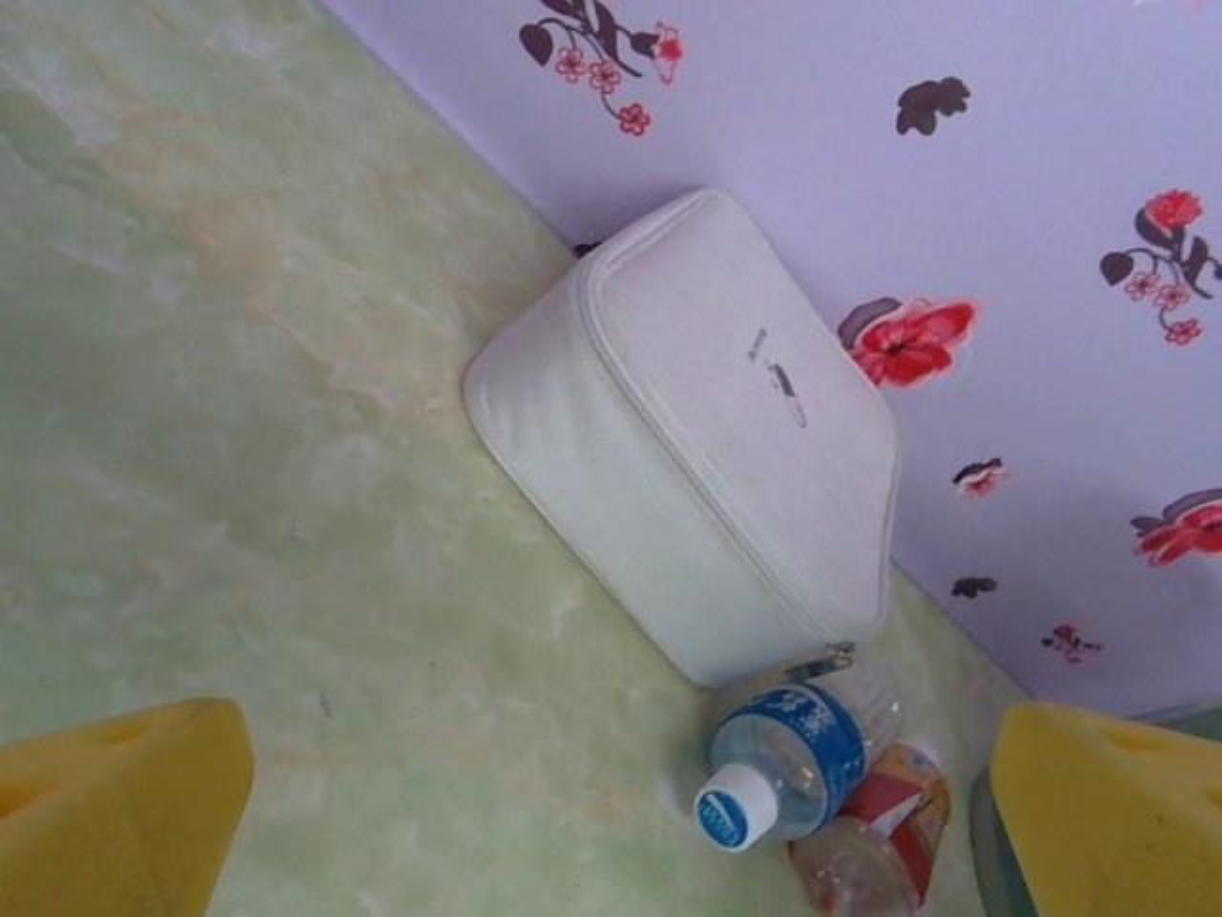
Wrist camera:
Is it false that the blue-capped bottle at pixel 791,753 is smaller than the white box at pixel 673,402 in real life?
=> No
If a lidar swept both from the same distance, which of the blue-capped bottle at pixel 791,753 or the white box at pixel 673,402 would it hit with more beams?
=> The white box
